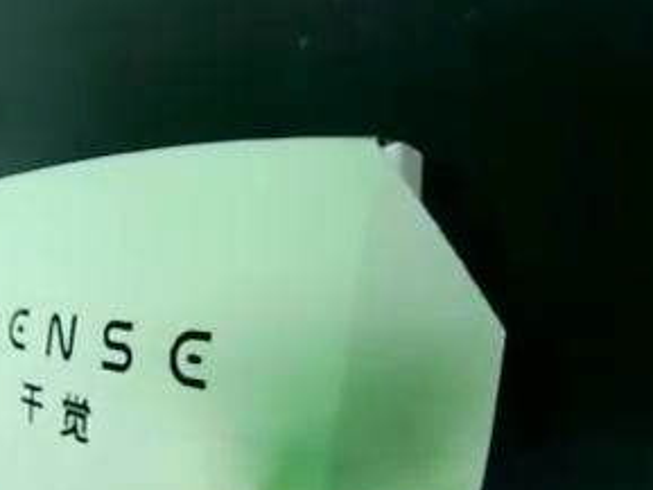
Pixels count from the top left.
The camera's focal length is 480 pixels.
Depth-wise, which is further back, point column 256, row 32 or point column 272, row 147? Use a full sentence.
Of point column 256, row 32 and point column 272, row 147, the one farther from the camera is point column 256, row 32.
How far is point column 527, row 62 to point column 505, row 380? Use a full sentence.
Point column 505, row 380 lies at a distance from point column 527, row 62 of about 10.6 cm.
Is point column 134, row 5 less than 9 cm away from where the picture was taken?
no
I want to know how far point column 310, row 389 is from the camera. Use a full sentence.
The photo places point column 310, row 389 at a depth of 10.6 cm.
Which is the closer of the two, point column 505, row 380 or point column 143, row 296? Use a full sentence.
Measured from the camera, the closer of point column 505, row 380 and point column 143, row 296 is point column 143, row 296.
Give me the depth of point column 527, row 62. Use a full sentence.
Judging by eye, point column 527, row 62 is 13.5 cm from the camera.
